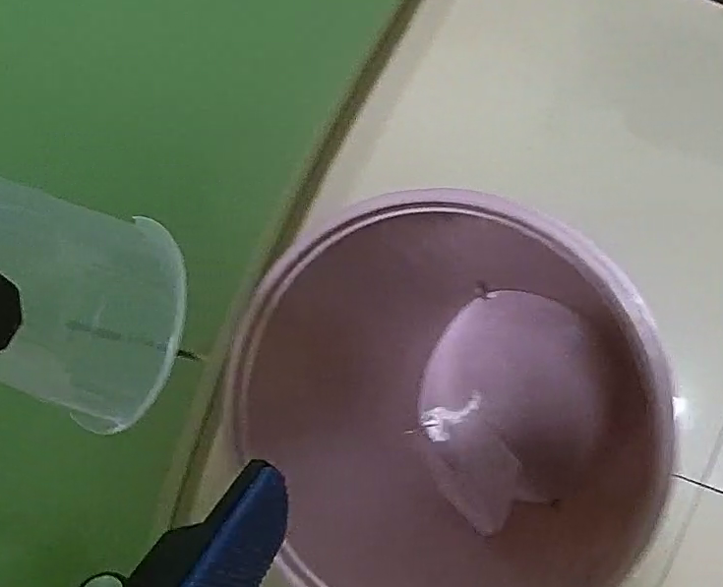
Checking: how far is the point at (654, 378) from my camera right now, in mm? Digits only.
213
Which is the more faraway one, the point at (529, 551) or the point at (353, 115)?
point at (353, 115)
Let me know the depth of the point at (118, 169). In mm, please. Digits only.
404
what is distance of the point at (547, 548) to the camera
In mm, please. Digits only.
329
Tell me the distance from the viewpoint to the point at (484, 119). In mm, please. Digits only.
602
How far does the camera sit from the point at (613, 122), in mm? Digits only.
548
